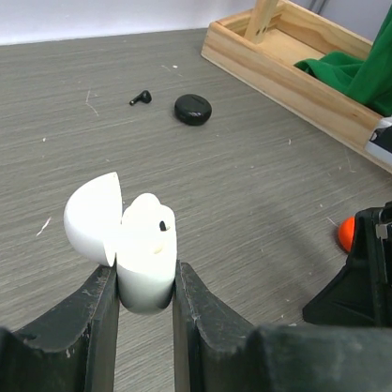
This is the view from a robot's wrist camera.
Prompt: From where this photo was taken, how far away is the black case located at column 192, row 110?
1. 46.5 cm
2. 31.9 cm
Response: 1.

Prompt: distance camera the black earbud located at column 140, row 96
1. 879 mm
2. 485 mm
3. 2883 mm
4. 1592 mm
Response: 2.

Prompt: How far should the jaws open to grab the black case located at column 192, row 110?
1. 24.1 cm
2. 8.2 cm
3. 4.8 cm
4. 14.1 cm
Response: 3.

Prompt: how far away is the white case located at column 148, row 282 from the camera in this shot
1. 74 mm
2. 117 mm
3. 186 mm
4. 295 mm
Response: 2.

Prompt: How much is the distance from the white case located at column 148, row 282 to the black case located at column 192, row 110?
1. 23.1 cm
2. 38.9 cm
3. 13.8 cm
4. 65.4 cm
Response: 2.

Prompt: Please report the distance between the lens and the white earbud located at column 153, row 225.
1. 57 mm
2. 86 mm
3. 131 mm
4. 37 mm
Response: 3.

